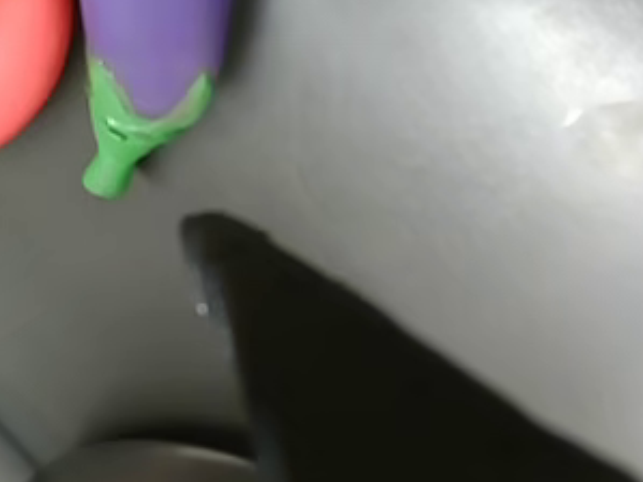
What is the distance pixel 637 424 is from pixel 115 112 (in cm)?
15.1

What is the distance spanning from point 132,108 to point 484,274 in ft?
0.301

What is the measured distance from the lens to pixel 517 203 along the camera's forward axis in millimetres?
209

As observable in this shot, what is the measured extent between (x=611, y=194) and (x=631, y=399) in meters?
0.057

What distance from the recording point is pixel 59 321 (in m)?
0.289

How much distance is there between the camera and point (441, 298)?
0.756ft

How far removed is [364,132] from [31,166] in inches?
4.08

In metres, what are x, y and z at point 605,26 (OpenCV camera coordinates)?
(0.059, -0.045, 0.181)

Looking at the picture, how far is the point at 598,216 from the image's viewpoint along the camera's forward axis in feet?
0.664

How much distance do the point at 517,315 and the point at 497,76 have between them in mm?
62

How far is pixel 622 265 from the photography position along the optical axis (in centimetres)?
20.6

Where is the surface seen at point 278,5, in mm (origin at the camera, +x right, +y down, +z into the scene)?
(-9, -54, 207)

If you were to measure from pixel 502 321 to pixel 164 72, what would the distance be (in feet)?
0.331

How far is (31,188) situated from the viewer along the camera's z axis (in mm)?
264

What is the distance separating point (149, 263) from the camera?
260 mm

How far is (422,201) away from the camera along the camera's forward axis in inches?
8.60

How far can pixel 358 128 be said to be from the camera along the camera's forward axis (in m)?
0.215

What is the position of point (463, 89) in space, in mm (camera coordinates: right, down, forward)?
(31, -34, 200)
